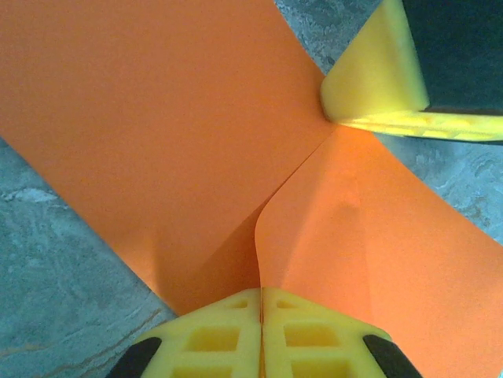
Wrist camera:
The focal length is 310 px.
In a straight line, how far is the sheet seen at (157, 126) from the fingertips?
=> Approx. 2.5in
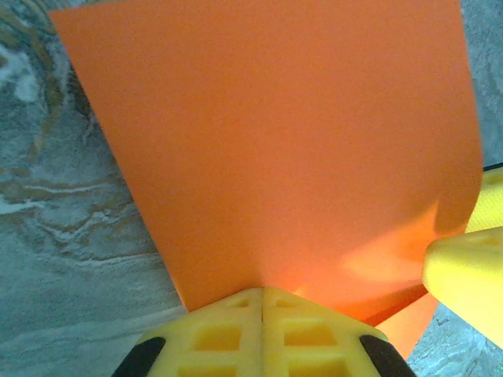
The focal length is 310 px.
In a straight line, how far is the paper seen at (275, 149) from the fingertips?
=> Approx. 1.9in
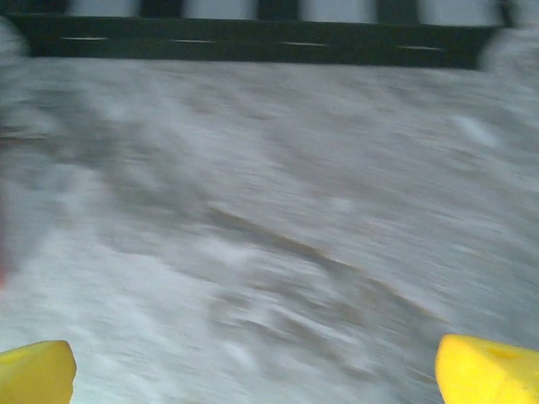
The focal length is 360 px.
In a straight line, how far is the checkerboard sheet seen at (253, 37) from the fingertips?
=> Approx. 9.1in
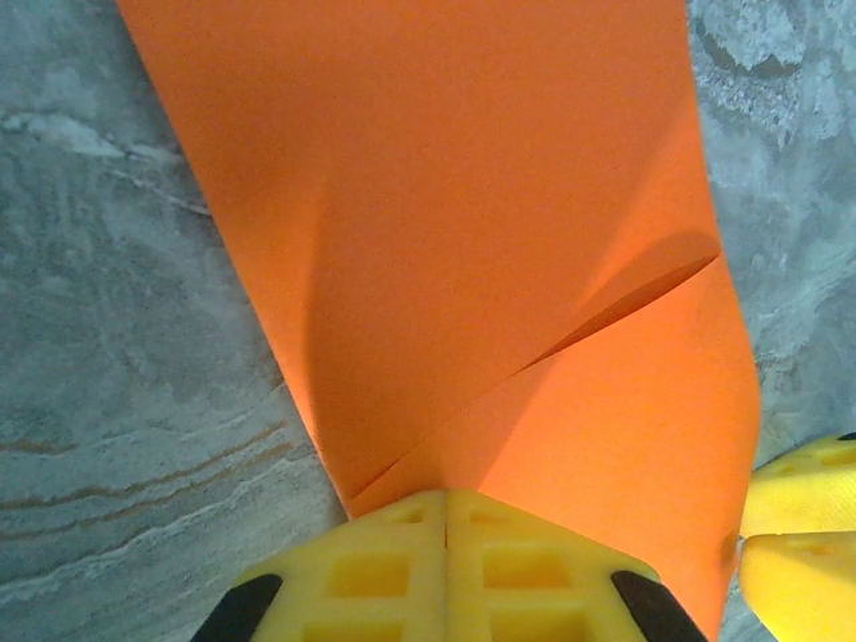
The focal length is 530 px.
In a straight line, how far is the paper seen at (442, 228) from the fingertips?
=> Approx. 2.0in
